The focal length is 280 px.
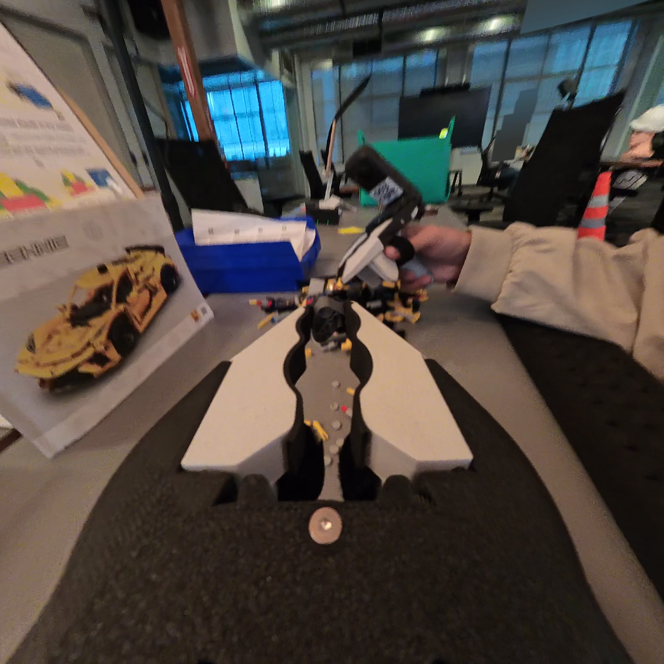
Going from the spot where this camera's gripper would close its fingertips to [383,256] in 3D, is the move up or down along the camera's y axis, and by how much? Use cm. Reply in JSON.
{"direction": "up", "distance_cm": 7.7}

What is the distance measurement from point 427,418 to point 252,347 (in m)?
0.063

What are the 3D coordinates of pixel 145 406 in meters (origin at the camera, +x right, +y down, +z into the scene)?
(-0.204, 0.081, 0.305)

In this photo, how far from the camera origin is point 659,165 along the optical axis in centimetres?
213.4

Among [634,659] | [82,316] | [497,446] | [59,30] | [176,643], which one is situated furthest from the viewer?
[59,30]

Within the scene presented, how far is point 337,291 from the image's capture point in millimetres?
431

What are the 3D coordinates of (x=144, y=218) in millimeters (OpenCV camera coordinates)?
(-242, -146, 358)

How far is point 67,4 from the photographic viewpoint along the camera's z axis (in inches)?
125.84

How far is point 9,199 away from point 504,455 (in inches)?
17.77

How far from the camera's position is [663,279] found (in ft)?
0.926

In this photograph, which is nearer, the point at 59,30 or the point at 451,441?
the point at 451,441

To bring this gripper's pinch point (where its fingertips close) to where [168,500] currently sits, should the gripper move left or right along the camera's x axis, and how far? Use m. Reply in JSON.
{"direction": "left", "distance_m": 0.033}

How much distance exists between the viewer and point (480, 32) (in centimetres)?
435.0

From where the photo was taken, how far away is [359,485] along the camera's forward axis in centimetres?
21.2

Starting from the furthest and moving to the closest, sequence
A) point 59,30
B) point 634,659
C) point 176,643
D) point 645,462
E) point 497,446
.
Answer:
1. point 59,30
2. point 645,462
3. point 634,659
4. point 497,446
5. point 176,643

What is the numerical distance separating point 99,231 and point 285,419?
0.354m

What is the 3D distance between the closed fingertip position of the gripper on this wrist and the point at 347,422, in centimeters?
15.0

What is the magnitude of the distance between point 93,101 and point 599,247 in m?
5.483

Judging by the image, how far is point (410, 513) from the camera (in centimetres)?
5.1

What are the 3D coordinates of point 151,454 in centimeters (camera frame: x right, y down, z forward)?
(-4.2, 2.9, 6.5)

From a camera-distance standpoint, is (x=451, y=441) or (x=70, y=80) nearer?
(x=451, y=441)

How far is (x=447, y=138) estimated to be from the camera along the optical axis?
3.790 feet

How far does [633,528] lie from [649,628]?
0.046m

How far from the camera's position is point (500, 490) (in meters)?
0.059

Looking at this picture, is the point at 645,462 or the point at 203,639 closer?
the point at 203,639

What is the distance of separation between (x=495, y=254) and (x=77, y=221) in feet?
1.523

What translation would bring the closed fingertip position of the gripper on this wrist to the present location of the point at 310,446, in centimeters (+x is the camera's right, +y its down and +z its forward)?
(-1.9, 11.4, 9.1)
